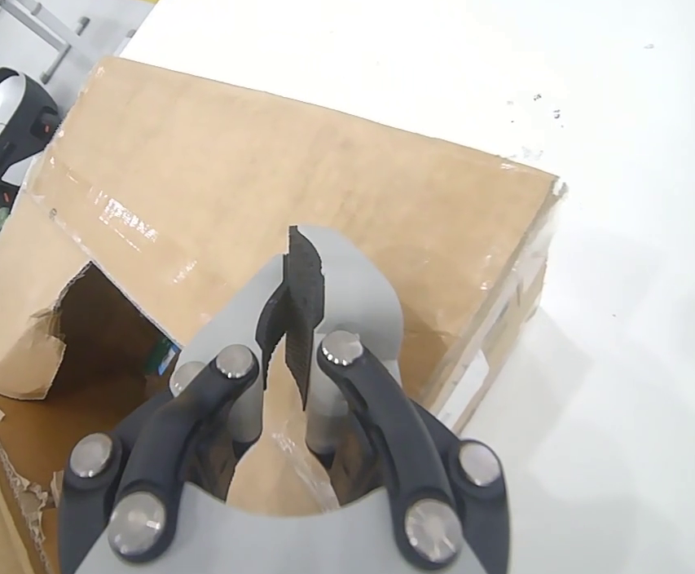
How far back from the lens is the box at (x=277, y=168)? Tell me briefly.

Roughly 155 mm.

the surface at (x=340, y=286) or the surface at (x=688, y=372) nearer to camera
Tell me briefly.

Going with the surface at (x=340, y=286).

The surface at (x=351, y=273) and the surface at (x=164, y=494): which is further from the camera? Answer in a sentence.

The surface at (x=351, y=273) sits farther back.

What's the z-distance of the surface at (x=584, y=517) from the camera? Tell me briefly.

223 mm, roughly.

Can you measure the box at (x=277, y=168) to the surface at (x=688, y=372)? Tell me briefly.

Straight line: 238 mm.

